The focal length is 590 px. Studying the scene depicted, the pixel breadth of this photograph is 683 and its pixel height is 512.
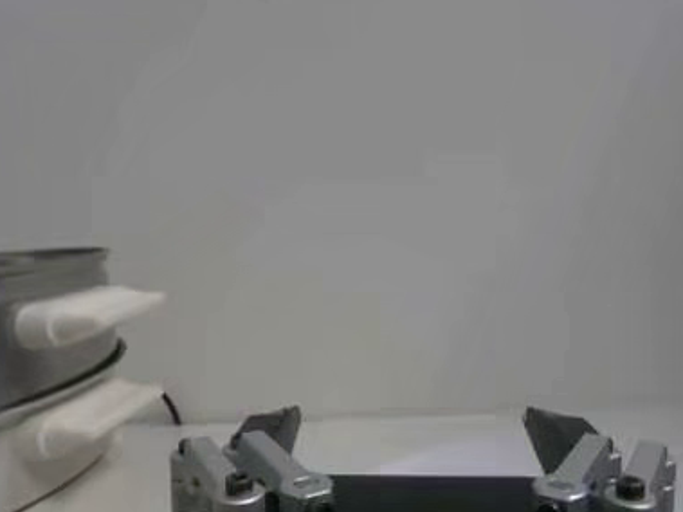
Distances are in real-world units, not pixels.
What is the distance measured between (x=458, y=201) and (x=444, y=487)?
49.1cm

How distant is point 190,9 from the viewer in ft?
2.127

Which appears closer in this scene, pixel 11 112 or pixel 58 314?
pixel 58 314

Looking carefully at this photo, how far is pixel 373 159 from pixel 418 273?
0.429 ft

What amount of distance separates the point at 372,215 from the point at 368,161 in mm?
57

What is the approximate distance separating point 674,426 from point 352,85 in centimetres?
47.4

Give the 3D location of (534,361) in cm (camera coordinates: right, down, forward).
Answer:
(21.2, 11.5, 62.8)

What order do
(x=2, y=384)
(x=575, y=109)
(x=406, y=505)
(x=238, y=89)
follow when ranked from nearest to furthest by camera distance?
1. (x=406, y=505)
2. (x=2, y=384)
3. (x=575, y=109)
4. (x=238, y=89)

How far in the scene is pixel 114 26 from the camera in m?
0.664

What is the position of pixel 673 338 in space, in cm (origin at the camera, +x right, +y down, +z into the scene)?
(35.5, 8.7, 60.0)

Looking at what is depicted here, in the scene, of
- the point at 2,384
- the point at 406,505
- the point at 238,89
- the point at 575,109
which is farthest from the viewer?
the point at 238,89

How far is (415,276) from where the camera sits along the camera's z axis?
2.096 ft

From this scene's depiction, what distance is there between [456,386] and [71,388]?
16.33 inches

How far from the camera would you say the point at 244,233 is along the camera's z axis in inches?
26.22

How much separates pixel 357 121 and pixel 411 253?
15.1 centimetres

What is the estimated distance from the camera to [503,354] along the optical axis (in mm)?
633

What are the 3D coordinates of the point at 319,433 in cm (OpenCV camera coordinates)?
(-2.2, 19.0, 62.8)

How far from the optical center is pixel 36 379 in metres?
0.336

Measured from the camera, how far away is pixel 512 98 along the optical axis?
0.600 m

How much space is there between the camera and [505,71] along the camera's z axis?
0.598 metres

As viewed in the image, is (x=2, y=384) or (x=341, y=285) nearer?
(x=2, y=384)

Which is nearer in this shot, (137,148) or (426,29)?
(426,29)

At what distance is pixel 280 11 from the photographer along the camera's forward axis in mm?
632
